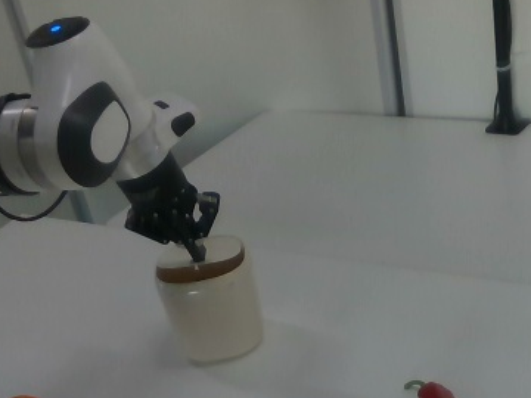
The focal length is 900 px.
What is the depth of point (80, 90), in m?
0.91
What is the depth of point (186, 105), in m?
1.05
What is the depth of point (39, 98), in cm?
89.7
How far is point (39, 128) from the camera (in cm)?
88.5
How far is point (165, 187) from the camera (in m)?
1.06
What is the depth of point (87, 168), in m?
0.91
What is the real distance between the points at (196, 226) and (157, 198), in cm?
9.4
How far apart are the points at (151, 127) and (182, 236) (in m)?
0.18
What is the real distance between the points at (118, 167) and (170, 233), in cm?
14.4
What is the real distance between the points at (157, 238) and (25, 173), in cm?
26.1
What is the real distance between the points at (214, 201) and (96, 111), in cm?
23.5
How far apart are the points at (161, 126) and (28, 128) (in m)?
0.17
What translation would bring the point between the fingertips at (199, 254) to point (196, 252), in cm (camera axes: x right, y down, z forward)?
0.0, -0.1, -1.9
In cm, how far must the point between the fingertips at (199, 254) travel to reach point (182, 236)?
4.9
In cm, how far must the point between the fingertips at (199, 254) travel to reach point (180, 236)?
5.2
